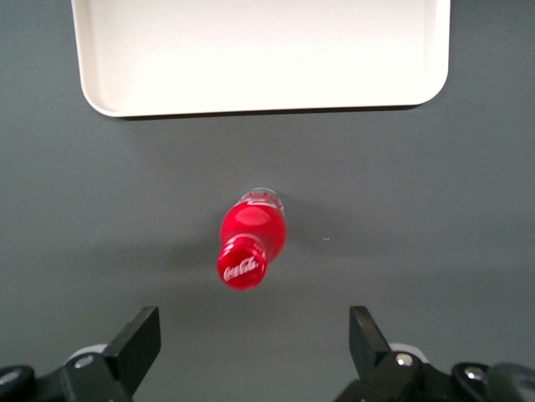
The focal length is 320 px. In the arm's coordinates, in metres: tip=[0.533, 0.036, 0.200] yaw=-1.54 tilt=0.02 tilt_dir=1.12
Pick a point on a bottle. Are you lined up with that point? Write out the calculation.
Bottle: pixel (253, 228)
Spot straight below the gripper: (255, 288)
Offset right in the picture ≈ -0.003 m
Offset up in the picture ≈ 0.027 m
Picture right, in the arm's axes = (cos(yaw), sin(yaw)) = (cos(-1.54), sin(-1.54)) = (0.031, -1.000)
Picture up, in the arm's axes = (-sin(yaw), cos(yaw)) = (1.000, 0.031)
Move = offset right · picture right + offset up · picture up = -0.003 · (0.031, -1.000) + 0.027 · (1.000, 0.031) = (0.027, 0.004) m
Target = tip + move = (0.533, 0.036) + (0.027, 0.004) = (0.560, 0.040) m
Length of the move = √(0.027² + 0.004²) = 0.027 m
Lined up (within 0.02 m)? 0.027 ≥ 0.02, so no
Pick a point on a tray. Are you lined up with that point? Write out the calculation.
Tray: pixel (159, 56)
Spot straight below the gripper: (255, 288)
Offset right in the picture ≈ -0.109 m
Offset up in the picture ≈ 0.184 m
Picture right, in the arm's axes = (cos(yaw), sin(yaw)) = (cos(-1.54), sin(-1.54)) = (0.031, -1.000)
Picture up, in the arm's axes = (-sin(yaw), cos(yaw)) = (1.000, 0.031)
Move = offset right · picture right + offset up · picture up = -0.109 · (0.031, -1.000) + 0.184 · (1.000, 0.031) = (0.181, 0.115) m
Target = tip + move = (0.533, 0.036) + (0.181, 0.115) = (0.714, 0.151) m
Length of the move = √(0.181² + 0.115²) = 0.214 m
Lined up (within 0.02 m)? 0.214 ≥ 0.02, so no
